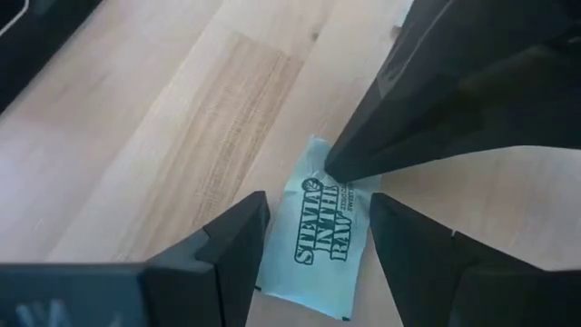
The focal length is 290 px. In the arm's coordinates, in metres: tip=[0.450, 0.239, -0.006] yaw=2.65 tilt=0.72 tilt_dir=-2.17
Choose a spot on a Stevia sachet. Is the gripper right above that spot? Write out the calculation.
Stevia sachet: pixel (320, 238)
Spot straight below the gripper: (319, 211)
Error right in the image ≈ 0.000 m
Error up in the image ≈ -0.010 m
Image right, in the arm's axes = (cos(yaw), sin(yaw)) = (cos(2.65), sin(2.65)) = (-0.882, 0.472)
Image up, in the arm's axes = (-sin(yaw), cos(yaw)) = (-0.472, -0.882)
Move = error right · image right + error up · image up = 0.000 · (-0.882, 0.472) + (-0.010) · (-0.472, -0.882) = (0.005, 0.009) m
Target = tip + move = (0.450, 0.239) + (0.005, 0.009) = (0.455, 0.248) m
Length of the move = √(0.005² + 0.009²) = 0.010 m
Lined up (within 0.02 m)? 0.010 < 0.02, so yes
